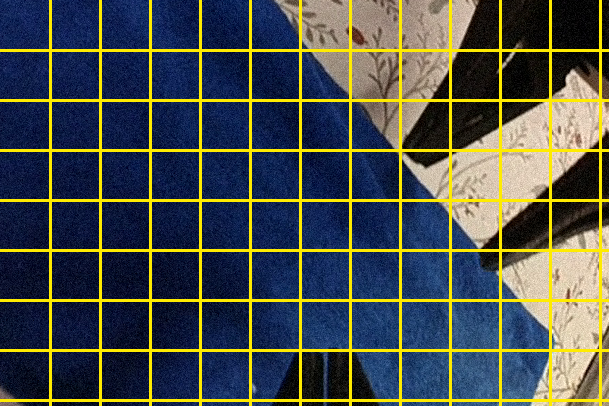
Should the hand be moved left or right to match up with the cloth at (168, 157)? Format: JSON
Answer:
{"result": "left"}
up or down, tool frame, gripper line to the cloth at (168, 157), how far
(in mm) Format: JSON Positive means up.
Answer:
{"up_mm": 31}
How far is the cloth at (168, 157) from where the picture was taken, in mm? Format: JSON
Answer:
{"result_mm": 117}
